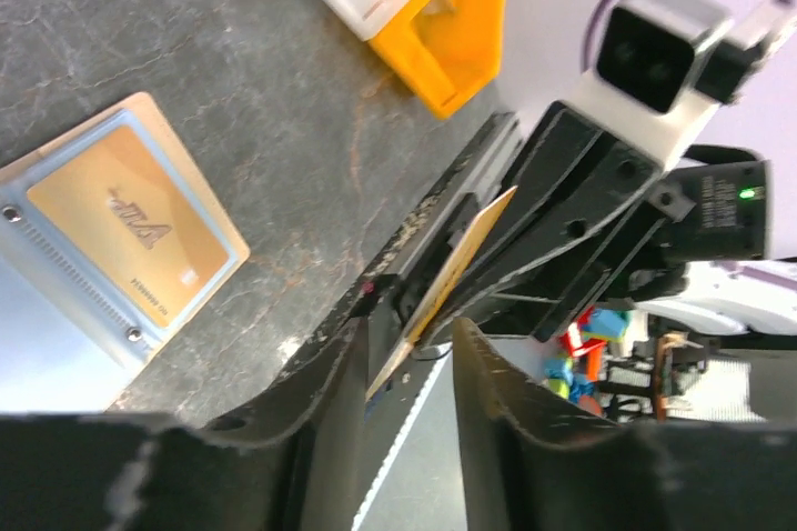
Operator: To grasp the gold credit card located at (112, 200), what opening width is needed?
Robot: roughly 5.3 centimeters
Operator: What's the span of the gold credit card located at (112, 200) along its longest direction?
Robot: 8.4 centimeters.
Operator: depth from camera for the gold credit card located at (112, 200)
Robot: Maybe 21.7 centimeters.
